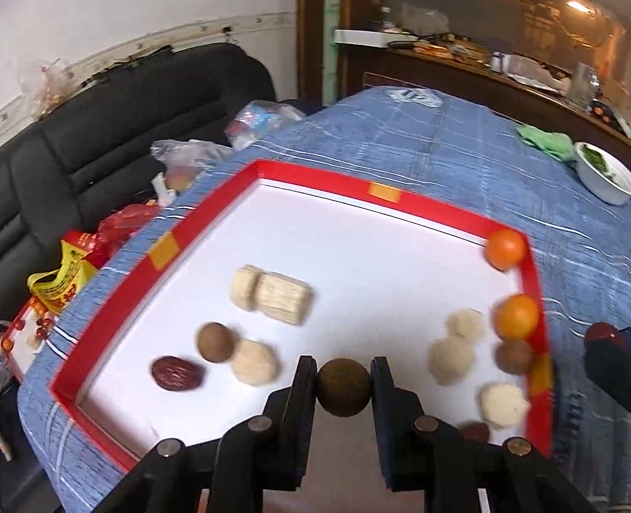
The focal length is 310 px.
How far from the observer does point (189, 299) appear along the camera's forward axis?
0.189m

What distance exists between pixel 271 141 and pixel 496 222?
0.904 feet

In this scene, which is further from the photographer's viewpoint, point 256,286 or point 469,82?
point 469,82

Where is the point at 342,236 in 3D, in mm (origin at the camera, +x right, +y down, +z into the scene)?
(20, -16, 237)

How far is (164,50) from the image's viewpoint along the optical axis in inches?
33.58

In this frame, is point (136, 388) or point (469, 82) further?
point (469, 82)

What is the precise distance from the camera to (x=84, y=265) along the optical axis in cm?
51.1

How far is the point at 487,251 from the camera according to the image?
0.716ft

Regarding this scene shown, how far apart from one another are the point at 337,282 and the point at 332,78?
1.341 m

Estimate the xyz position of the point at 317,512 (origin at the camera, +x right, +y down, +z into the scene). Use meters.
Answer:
(-0.002, 0.113, 0.102)

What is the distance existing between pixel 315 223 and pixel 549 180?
1.216ft

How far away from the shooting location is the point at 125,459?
0.102m

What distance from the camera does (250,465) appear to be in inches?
2.35

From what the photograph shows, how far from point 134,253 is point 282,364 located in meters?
0.159

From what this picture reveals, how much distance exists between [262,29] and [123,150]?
0.889 meters

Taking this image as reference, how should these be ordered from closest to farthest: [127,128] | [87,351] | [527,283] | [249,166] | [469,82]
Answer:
[87,351], [527,283], [249,166], [469,82], [127,128]

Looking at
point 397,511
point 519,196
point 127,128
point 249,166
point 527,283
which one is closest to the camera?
point 397,511

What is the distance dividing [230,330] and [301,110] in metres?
1.102

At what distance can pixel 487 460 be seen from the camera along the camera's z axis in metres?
0.057

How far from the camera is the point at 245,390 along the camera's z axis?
0.147 meters

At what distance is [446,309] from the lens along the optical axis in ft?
0.615

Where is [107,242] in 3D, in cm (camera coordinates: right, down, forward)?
(-47.4, -4.3, 58.2)

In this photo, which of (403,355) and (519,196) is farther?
(519,196)
